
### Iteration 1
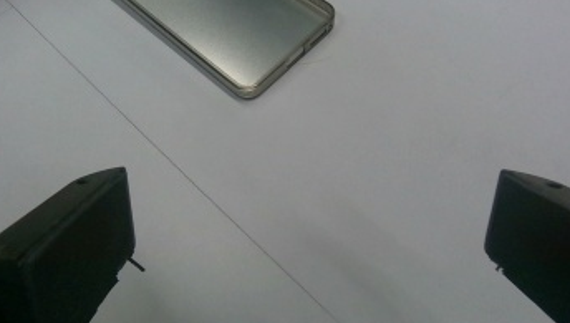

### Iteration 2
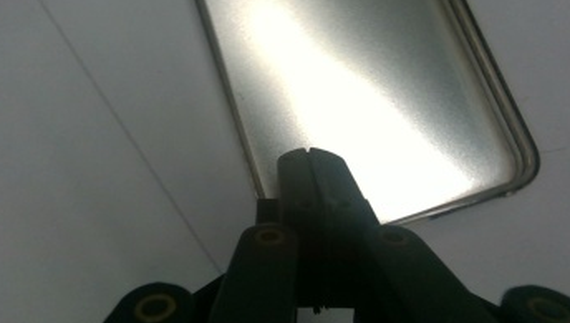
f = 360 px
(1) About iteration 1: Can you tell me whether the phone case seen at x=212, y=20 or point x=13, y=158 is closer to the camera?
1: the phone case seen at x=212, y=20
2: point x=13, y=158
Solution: 2
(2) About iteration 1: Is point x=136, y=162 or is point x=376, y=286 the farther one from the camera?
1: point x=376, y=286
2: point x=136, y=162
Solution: 2
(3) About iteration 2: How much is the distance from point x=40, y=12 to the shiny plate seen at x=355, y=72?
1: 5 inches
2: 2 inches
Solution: 1
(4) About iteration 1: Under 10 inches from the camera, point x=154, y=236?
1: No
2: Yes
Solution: 2
